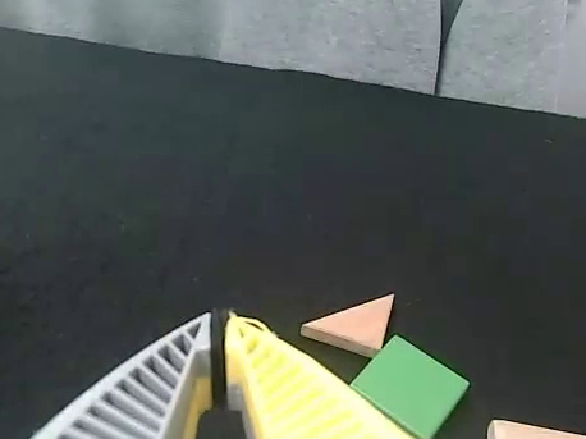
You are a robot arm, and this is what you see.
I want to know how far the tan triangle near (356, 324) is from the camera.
Approx. 9.7 inches.
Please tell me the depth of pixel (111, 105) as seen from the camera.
Approx. 14.4 inches.
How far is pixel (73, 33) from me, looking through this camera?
Approx. 18.4 inches.
